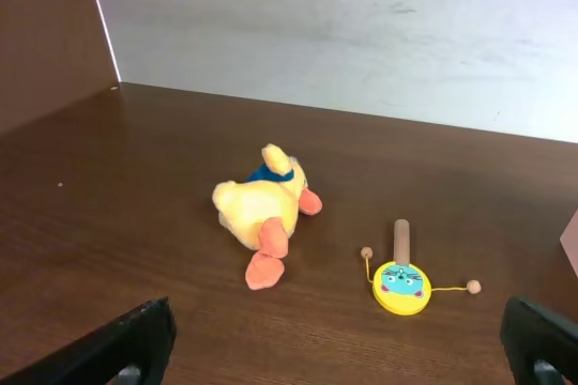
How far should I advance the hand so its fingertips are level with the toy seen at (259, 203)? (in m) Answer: about 0.199 m
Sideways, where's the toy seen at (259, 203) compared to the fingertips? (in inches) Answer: 2.8 in left
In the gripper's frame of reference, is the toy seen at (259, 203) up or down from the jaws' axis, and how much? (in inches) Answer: 2.8 in down
